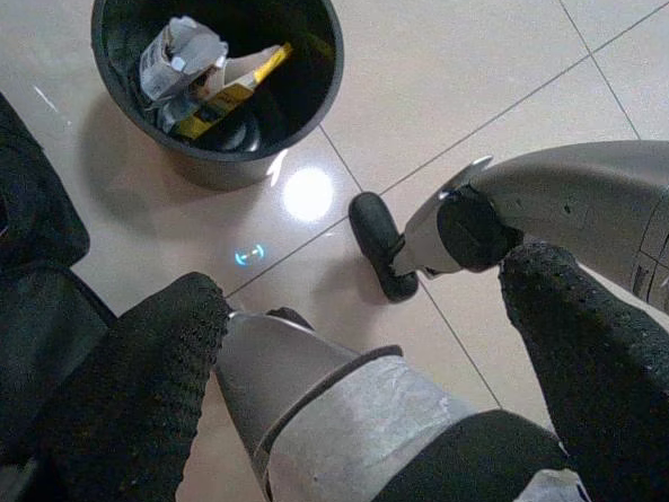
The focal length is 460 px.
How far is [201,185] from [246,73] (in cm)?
18.5

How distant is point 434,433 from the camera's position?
15.6cm

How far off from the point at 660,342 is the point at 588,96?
35.92 inches

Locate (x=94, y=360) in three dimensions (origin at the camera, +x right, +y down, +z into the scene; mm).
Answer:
(-36, 16, 68)

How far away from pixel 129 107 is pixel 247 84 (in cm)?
15.1

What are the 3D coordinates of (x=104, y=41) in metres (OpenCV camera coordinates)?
(-0.221, -0.202, 0.439)

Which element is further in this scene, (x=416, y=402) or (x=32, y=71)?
(x=32, y=71)

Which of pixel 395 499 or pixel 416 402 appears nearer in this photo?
pixel 395 499

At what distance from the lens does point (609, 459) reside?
0.069 metres

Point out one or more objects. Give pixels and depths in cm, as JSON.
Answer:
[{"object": "crushed silvery wrapper", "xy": [176, 55], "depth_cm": 51.7}, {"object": "yellow carton", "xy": [229, 89], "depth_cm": 55.1}]

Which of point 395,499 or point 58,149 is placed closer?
point 395,499

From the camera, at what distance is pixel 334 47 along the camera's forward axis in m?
0.477

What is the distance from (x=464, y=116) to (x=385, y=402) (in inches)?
26.82

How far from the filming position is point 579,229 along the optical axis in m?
0.283

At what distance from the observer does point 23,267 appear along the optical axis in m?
0.449

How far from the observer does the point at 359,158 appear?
0.718 metres

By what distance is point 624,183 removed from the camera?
24.1 centimetres

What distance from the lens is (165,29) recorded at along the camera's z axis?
0.510 m
